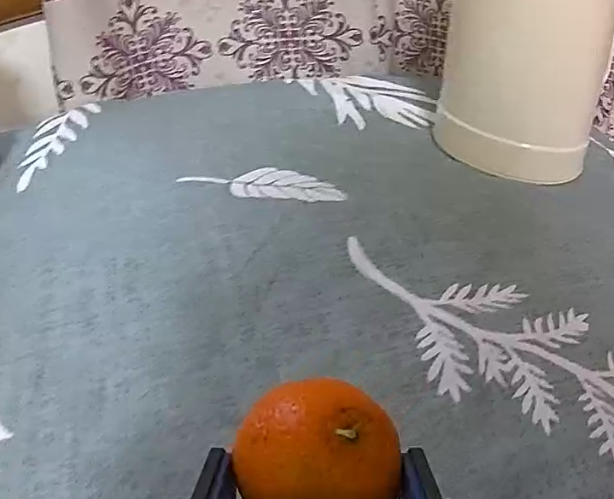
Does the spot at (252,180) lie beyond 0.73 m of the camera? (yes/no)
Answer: no
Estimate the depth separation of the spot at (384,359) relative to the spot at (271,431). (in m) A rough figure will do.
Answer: 0.11 m
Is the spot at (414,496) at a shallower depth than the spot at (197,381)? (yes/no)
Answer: yes
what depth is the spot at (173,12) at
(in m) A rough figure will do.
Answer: 0.50 m
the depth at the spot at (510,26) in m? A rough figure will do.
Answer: 0.31 m
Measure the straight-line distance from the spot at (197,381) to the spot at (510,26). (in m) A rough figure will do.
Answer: 0.29 m
